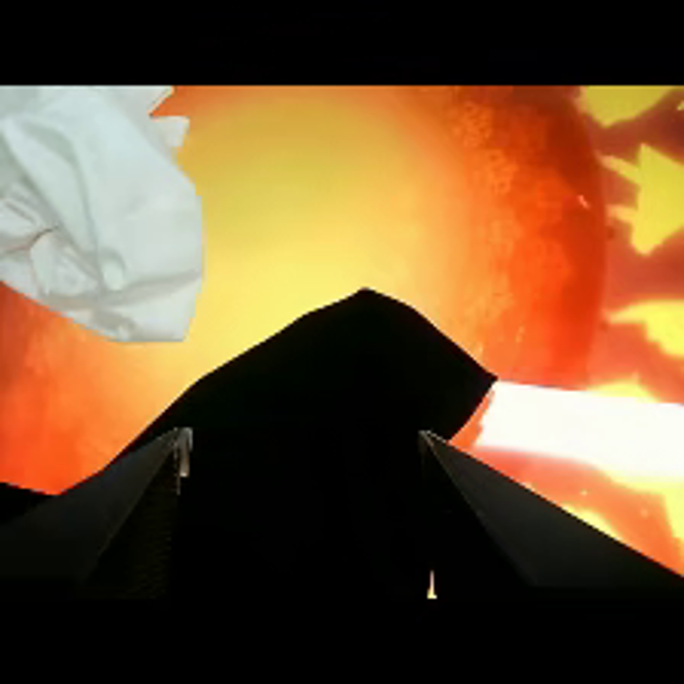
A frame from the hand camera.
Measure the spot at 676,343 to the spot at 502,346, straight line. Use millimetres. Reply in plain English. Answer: A string stretched from the spot at 676,343 to the spot at 502,346 would measure 139 millimetres.
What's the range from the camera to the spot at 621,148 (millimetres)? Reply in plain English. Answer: The spot at 621,148 appears at a camera distance of 677 millimetres.
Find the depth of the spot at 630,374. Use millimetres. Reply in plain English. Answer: Looking through the camera, the spot at 630,374 is about 588 millimetres away.
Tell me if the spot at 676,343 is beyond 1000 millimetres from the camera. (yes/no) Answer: No.
